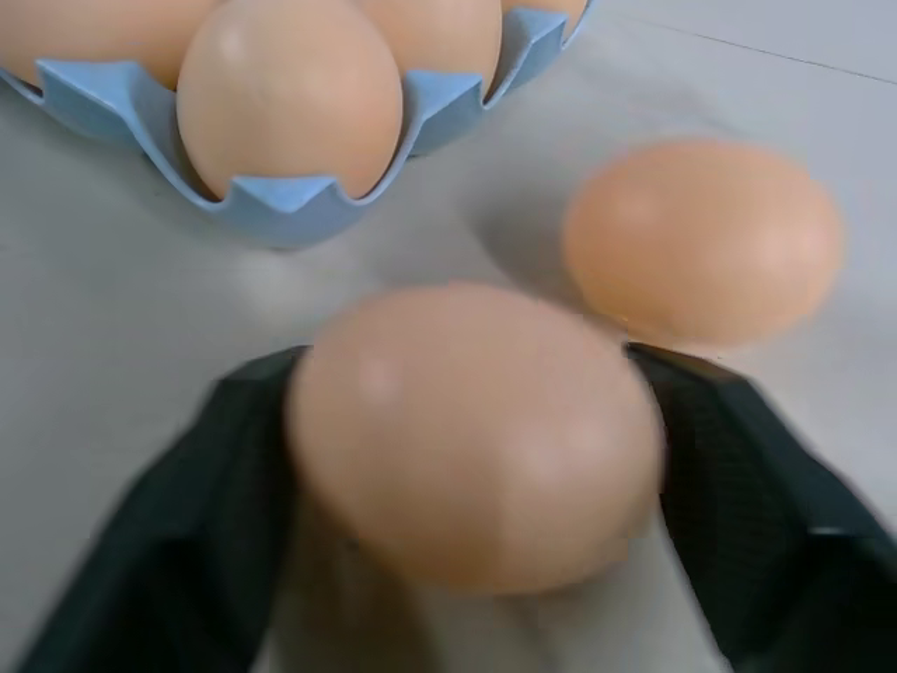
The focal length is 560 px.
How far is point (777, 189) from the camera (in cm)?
10.0
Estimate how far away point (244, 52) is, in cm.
9.8
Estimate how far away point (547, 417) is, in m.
0.07
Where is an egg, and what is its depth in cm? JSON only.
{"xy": [471, 428], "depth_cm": 6.4}
